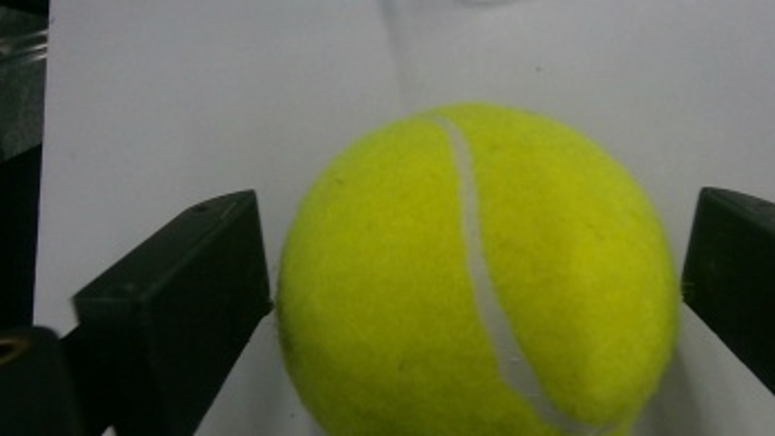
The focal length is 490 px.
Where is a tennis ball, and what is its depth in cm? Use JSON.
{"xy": [477, 288], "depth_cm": 6.4}
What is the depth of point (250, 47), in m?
0.157
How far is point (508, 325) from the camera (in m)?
0.064
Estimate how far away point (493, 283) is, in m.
0.065
